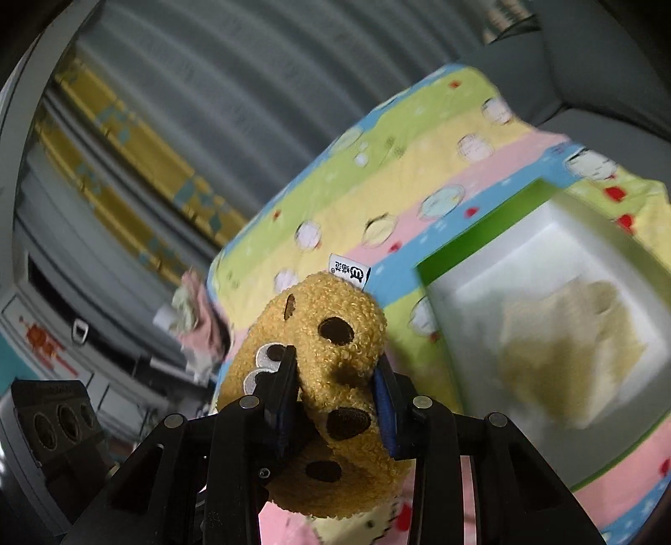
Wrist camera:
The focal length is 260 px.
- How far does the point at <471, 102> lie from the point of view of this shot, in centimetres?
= 41.4
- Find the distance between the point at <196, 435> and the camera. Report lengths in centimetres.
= 6.0
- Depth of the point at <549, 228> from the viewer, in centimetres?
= 23.5
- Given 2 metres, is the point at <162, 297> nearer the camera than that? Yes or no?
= yes
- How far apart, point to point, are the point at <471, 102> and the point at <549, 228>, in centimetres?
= 39.1
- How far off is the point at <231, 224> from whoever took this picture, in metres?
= 1.082
